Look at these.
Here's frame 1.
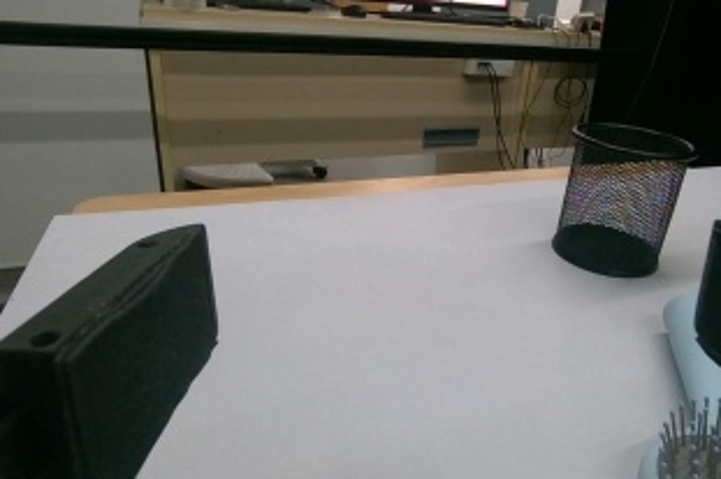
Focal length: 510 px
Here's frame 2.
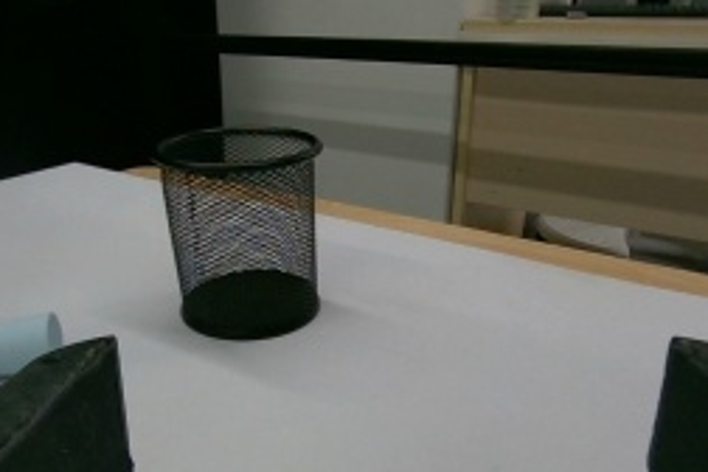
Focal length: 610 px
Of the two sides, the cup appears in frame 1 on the right.
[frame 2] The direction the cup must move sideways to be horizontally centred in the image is right.
